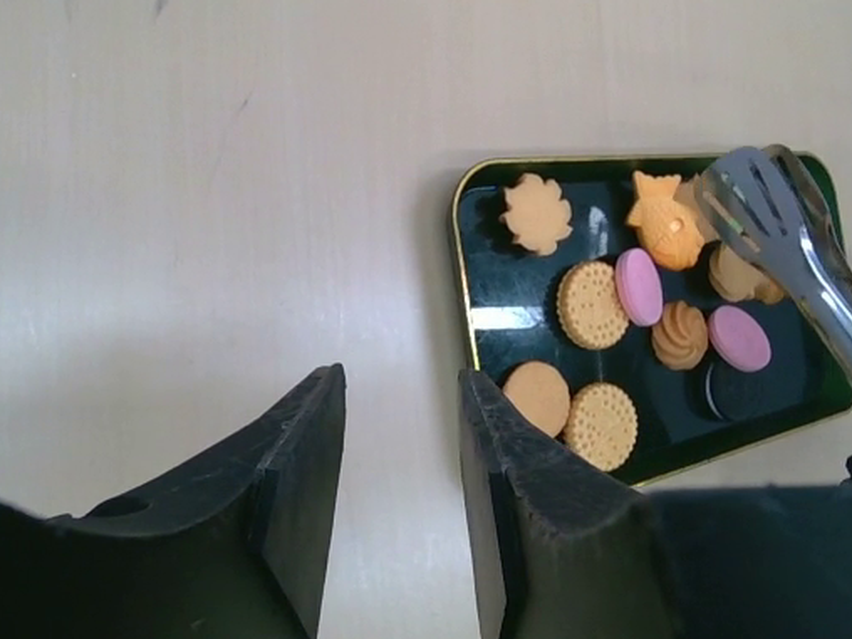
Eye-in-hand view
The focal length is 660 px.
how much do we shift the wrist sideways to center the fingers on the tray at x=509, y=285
right: 4.8 cm
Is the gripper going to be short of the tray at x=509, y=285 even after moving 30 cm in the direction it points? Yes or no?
no
